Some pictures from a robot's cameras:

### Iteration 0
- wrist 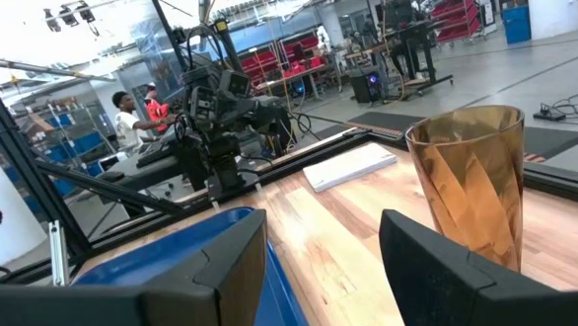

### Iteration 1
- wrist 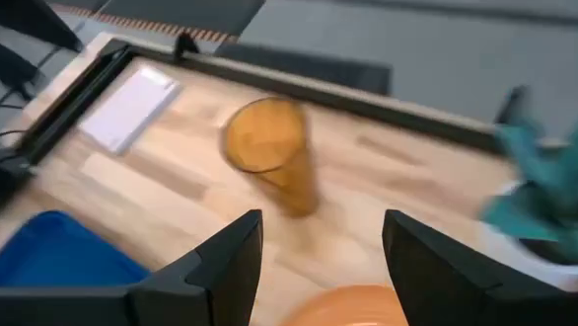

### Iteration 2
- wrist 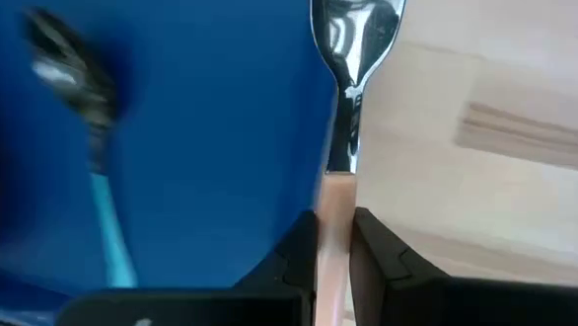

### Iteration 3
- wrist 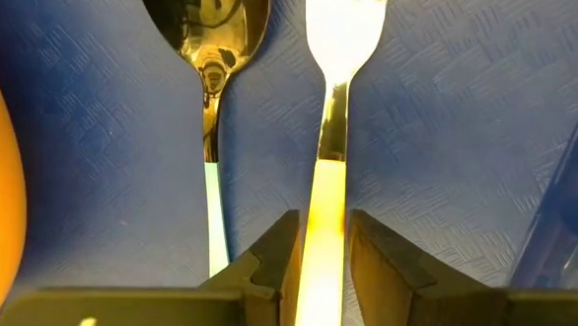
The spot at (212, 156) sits 0.12 m from the camera.
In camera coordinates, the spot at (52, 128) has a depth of 0.13 m.
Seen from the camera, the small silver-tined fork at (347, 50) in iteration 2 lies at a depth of 0.08 m.
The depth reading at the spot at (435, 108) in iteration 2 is 0.16 m.
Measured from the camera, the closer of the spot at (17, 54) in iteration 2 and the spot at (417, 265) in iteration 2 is the spot at (417, 265) in iteration 2.
